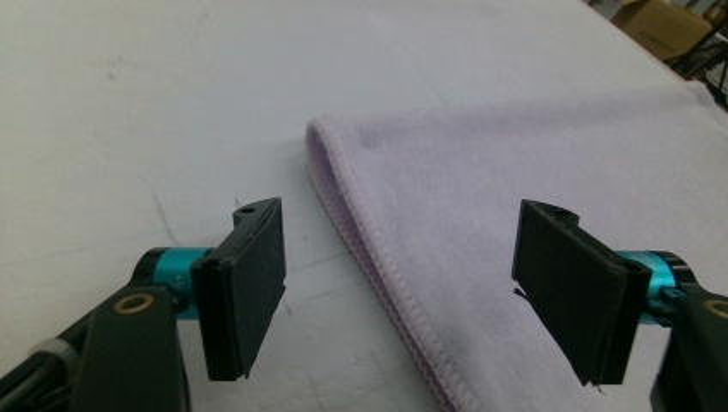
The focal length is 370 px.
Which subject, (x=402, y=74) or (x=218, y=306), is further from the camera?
(x=402, y=74)

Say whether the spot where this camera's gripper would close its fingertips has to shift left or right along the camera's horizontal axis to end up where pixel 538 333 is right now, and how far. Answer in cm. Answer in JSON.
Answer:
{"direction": "right", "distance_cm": 5.1}

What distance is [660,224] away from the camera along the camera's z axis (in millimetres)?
202

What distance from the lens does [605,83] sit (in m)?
0.310

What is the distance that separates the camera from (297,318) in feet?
0.345

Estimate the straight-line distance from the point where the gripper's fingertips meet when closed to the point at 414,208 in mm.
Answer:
35

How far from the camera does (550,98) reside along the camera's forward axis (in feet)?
0.822

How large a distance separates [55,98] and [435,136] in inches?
5.85

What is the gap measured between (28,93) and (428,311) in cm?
14.8

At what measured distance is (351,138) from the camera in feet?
0.490

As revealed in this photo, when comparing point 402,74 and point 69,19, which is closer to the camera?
point 69,19

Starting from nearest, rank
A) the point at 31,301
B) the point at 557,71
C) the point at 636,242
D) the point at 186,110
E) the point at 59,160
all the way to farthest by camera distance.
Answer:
the point at 31,301 → the point at 59,160 → the point at 186,110 → the point at 636,242 → the point at 557,71

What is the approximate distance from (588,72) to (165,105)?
324 millimetres

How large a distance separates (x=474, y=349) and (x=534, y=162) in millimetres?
118

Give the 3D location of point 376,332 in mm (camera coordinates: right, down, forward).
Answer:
(4, 38, 110)

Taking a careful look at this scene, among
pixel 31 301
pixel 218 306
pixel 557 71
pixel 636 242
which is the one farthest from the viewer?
pixel 557 71

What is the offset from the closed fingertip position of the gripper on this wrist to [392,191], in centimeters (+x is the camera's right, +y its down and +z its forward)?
(0.1, -1.2, 3.5)

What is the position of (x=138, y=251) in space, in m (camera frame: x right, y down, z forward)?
(-0.062, 0.013, 0.102)

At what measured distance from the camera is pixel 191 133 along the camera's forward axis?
133mm

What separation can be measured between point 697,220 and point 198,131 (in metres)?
0.274

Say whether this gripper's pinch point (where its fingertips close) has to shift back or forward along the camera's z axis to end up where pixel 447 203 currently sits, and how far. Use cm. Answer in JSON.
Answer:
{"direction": "forward", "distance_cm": 4.1}

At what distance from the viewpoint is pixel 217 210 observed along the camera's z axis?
0.385 ft

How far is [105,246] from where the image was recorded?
0.327 ft

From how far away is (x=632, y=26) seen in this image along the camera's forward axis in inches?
85.84

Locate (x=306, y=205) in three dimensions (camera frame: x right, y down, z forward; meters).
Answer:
(-0.020, 0.000, 0.130)

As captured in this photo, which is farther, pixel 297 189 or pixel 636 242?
pixel 636 242

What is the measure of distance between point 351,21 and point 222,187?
0.150 meters
